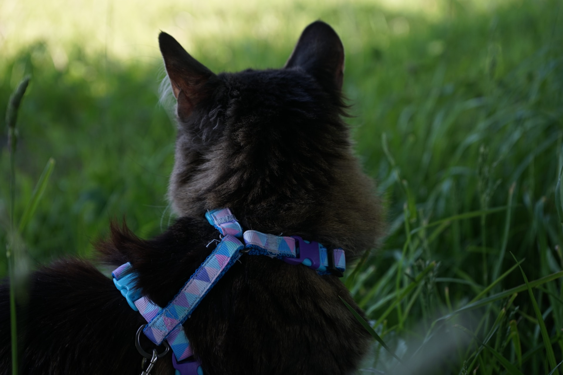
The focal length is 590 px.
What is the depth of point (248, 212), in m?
0.317
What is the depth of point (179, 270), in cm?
30.0
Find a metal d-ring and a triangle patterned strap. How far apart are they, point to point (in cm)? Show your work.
Metal d-ring: at (143, 350), depth ~ 28.0 cm
Triangle patterned strap: at (195, 290), depth ~ 28.8 cm
Difference in the image plane ~ 3.6 cm
Depth difference = 28.8 - 28.0 = 0.8 cm
Straight-line distance = sqrt(difference in the image plane**2 + depth difference**2) = sqrt(3.6**2 + 0.8**2) = 3.7 cm
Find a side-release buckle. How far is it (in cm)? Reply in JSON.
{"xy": [318, 257], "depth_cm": 31.6}
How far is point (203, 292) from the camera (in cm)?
28.9
